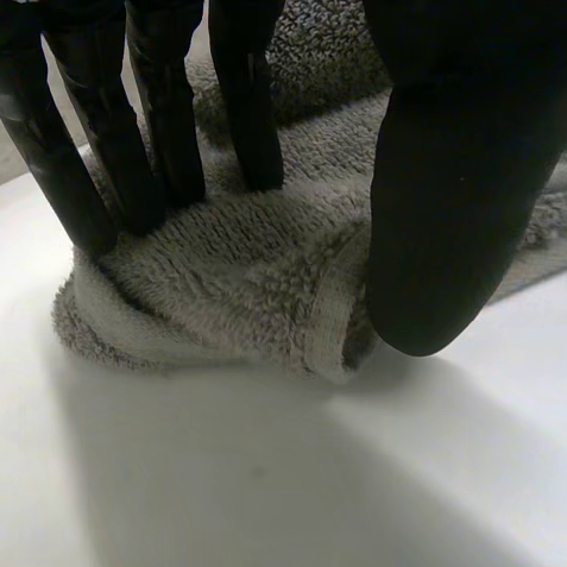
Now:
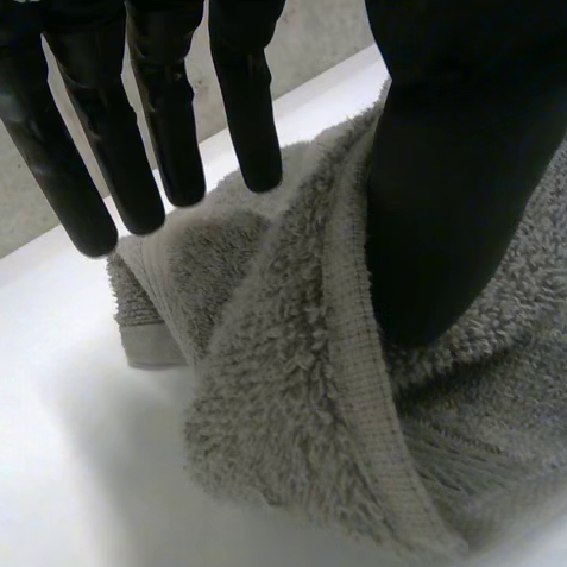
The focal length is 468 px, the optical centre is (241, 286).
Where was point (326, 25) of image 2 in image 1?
out of view
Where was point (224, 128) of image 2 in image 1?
hidden
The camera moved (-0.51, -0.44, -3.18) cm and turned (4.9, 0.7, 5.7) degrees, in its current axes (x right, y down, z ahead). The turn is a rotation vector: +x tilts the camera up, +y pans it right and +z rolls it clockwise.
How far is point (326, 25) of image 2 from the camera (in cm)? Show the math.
In image 1: out of view, so can't triangulate
Depth by eye ≈ 81.3 cm
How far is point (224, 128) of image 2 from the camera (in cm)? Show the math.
In image 1: hidden, so can't triangulate
Depth by eye ≈ 73.6 cm
